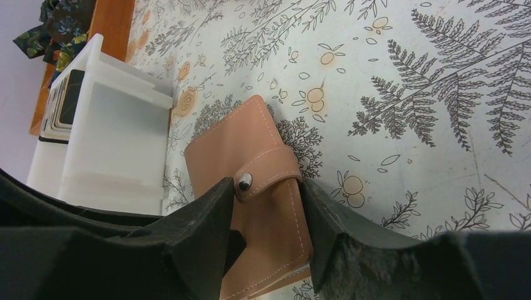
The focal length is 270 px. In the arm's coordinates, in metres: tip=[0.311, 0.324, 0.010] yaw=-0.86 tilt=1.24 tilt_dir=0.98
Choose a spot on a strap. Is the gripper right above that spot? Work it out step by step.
Strap: pixel (273, 167)
Where the gripper would land: (266, 186)
Offset right in the image ≈ 0.012 m
Offset up in the image ≈ 0.008 m
Image right, in the arm's axes = (cos(yaw), sin(yaw)) = (cos(-0.86), sin(-0.86)) = (0.652, -0.758)
Image up, in the arm's axes = (-sin(yaw), cos(yaw)) = (0.758, 0.652)
Move = offset right · image right + offset up · image up = 0.012 · (0.652, -0.758) + 0.008 · (0.758, 0.652) = (0.014, -0.004) m
Goal = tip + move = (0.311, 0.324) + (0.014, -0.004) = (0.325, 0.320) m
Distance to move = √(0.014² + (-0.004)²) = 0.015 m
Lined up (within 0.02 m)? 0.015 < 0.02, so yes
